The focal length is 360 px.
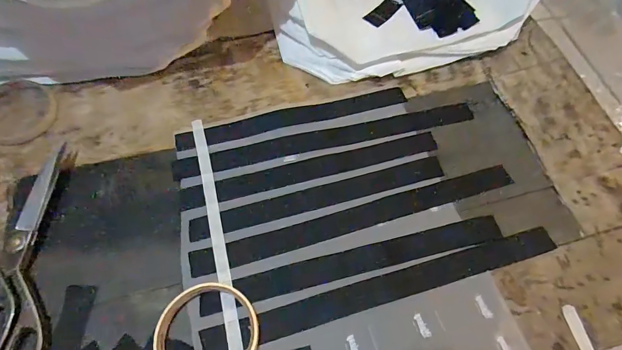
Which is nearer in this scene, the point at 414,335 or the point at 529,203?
the point at 414,335

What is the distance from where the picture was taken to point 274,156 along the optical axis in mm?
409

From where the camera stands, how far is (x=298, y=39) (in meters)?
0.47

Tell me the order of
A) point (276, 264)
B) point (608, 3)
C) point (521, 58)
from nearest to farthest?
1. point (276, 264)
2. point (521, 58)
3. point (608, 3)

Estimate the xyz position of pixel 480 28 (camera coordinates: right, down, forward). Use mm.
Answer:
(219, -189, 468)

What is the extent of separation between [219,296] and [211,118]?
212 millimetres

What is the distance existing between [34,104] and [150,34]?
0.520 ft

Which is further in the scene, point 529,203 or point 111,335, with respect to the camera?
point 529,203

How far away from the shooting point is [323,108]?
0.44 metres

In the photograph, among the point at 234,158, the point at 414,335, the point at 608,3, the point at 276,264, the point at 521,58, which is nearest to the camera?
the point at 414,335

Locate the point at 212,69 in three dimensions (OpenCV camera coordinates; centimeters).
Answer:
(-12.6, -13.6, 46.6)

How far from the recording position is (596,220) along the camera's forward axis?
1.226 ft

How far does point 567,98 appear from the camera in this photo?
44.1 centimetres

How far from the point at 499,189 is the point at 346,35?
10.29 inches

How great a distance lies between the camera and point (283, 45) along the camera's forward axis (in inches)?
18.87

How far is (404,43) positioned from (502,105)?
14.3 centimetres

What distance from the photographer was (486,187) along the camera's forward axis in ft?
1.29

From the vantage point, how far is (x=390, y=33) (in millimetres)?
472

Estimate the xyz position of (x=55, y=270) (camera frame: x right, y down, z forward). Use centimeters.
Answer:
(-23.9, 8.9, 33.9)

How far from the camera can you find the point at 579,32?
3.815 ft

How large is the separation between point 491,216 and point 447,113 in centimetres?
13.6

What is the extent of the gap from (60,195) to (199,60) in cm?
22.5
